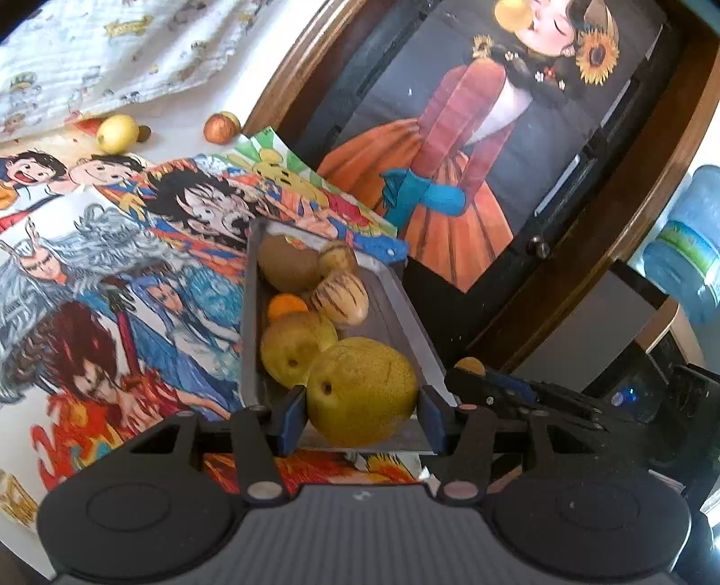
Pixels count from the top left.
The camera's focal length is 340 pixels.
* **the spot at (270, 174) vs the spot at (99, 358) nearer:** The spot at (99, 358).
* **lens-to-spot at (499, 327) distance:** 101 centimetres.
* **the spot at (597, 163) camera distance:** 78 centimetres.
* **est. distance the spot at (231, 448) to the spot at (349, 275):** 22 centimetres.
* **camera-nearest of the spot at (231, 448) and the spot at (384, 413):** The spot at (231, 448).
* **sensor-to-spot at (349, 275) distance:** 29 centimetres.
